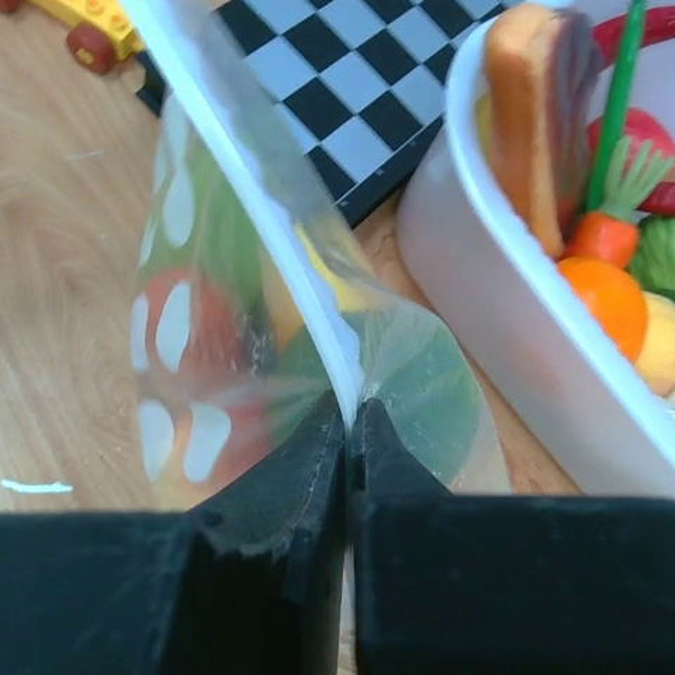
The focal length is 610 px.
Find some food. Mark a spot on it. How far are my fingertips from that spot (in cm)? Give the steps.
Where the fingertips would meet: pixel (352, 407), depth ≈ 14.9 cm
Food: pixel (603, 284), depth ≈ 33.7 cm
Ahead = object depth - fingertip depth = 33.7 - 14.9 = 18.8 cm
Right of the fingertips ≈ 13.3 cm
Down from the fingertips ≈ -4.6 cm
Total distance = √(ahead² + right² + down²) = √(18.8² + 13.3² + (-4.6)²) = 23.5 cm
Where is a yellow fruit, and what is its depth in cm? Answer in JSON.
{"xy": [665, 355], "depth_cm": 38.0}
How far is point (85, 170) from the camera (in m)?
0.361
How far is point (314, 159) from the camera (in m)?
0.374
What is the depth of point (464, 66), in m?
0.290
